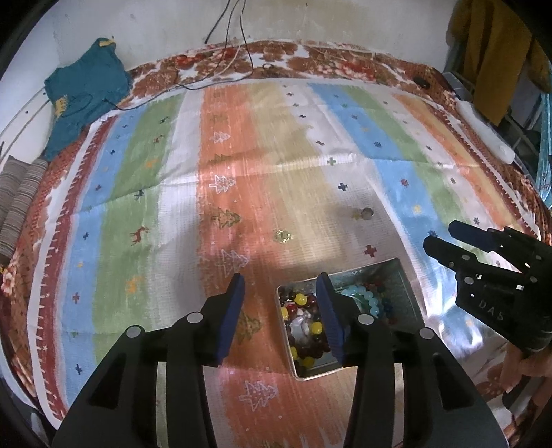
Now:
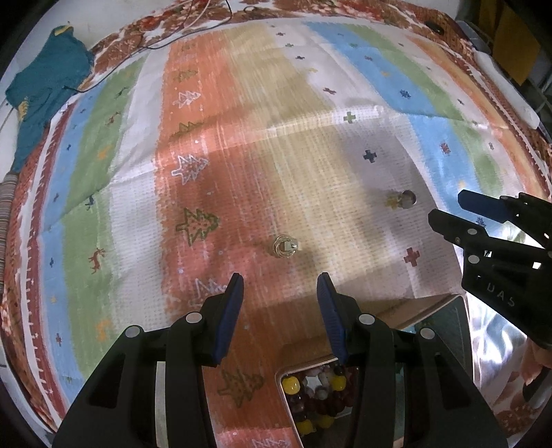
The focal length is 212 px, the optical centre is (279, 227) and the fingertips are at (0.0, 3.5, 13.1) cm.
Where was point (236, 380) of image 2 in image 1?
[241, 320]
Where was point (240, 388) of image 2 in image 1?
[243, 327]
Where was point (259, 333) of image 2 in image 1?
[261, 288]
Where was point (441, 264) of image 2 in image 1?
[394, 257]
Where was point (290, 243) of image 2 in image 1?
[286, 234]
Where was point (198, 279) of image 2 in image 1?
[224, 249]
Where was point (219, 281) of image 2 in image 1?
[238, 251]
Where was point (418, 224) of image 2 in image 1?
[375, 230]
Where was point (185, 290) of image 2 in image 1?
[214, 255]
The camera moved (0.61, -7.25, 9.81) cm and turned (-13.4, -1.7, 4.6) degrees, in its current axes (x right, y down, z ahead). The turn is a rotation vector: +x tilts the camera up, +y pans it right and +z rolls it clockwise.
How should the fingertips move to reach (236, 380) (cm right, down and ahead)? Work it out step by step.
Same point in image 1: (241, 320)
Lens distortion: too large to triangulate
Depth: about 14.0 cm
Right of the camera: about -3.6 cm
Down from the camera: about 12.8 cm
From the fingertips = (right, down, depth) - fingertips = (-3.6, 12.8, 14.0) - (0.0, 3.5, 13.1) = (-3.6, 9.3, 0.9) cm
Between the fingers? no
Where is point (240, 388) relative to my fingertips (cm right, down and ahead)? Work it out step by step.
Same point in image 1: (243, 327)
Lens distortion: too large to triangulate
Depth: about 13.7 cm
Right of the camera: about -3.3 cm
Down from the camera: about 13.5 cm
From the fingertips = (right, down, depth) - fingertips = (-3.3, 13.5, 13.7) - (0.0, 3.5, 13.1) = (-3.3, 10.0, 0.6) cm
Between the fingers? no
